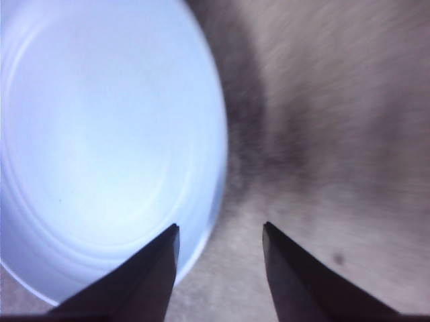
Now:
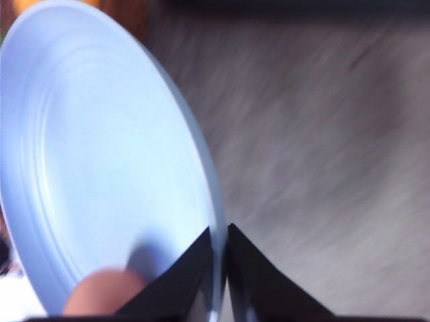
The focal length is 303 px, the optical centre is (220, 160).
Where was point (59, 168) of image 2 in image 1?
out of view
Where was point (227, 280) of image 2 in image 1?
on the gripper
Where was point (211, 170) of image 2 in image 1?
moved
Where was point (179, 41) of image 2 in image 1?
out of view
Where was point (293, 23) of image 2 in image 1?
out of view
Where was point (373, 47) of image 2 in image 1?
out of view
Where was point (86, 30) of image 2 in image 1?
out of view
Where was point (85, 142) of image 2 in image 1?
out of view
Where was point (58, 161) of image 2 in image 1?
out of view
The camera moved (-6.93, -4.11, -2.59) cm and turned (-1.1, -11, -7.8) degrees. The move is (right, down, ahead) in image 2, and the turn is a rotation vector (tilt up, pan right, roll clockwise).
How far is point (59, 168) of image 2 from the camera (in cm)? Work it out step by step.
Same point in image 1: out of view, so can't triangulate
Depth by eye ≈ 20.9 cm
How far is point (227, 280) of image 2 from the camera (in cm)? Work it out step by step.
Same point in image 1: it moves with the camera, so can't triangulate
Depth by eye ≈ 11.1 cm
